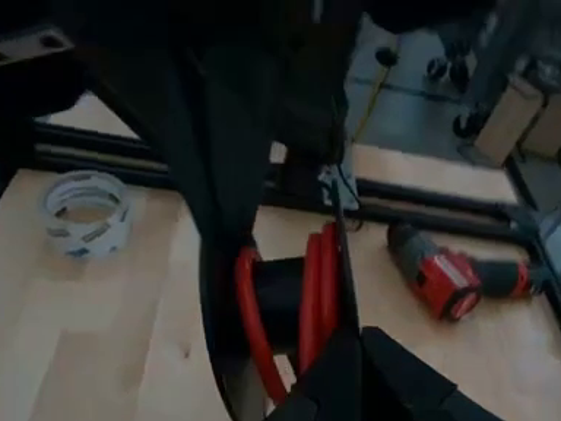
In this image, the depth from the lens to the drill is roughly 55.8 cm.
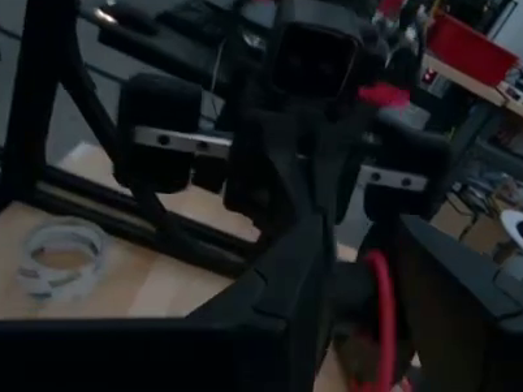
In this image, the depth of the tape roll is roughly 53.0 cm.
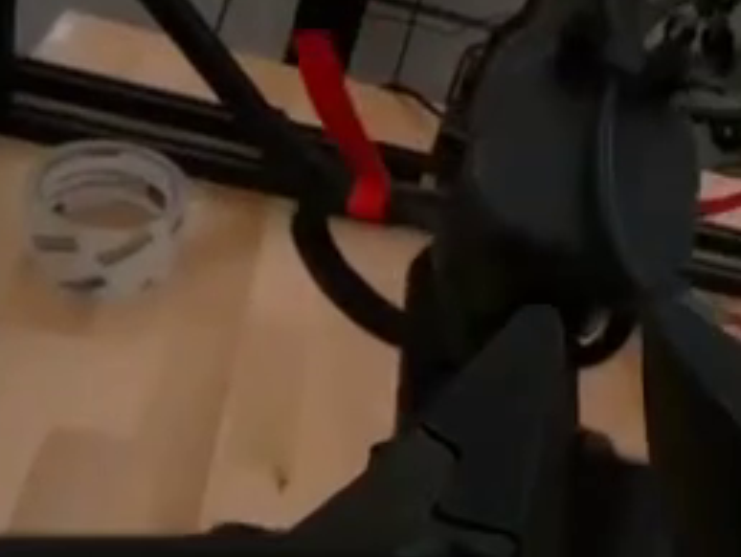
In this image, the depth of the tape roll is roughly 60.3 cm.
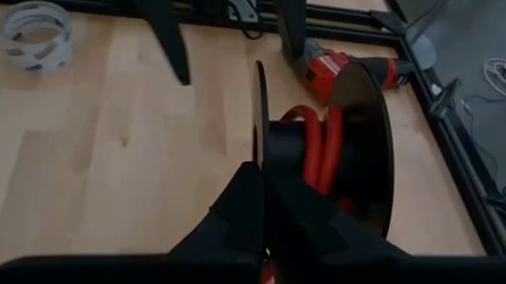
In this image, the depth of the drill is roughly 55.6 cm.
